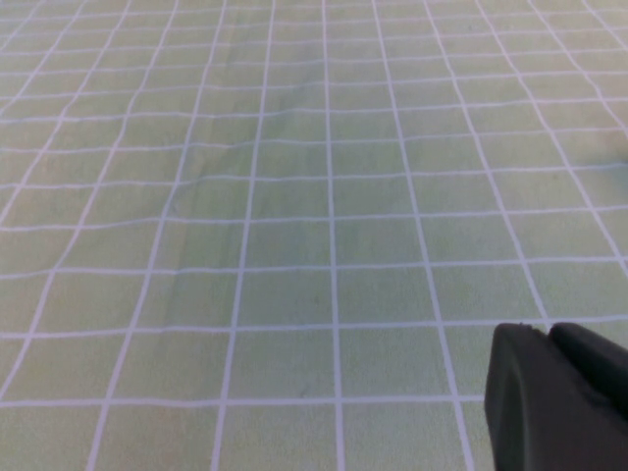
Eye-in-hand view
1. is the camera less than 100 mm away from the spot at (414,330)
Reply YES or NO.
NO.
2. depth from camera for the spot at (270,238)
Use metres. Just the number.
0.33
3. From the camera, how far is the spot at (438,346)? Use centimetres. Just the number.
27
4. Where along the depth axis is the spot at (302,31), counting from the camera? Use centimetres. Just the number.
54
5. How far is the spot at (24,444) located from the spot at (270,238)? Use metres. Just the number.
0.15
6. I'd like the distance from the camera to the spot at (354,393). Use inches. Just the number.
10
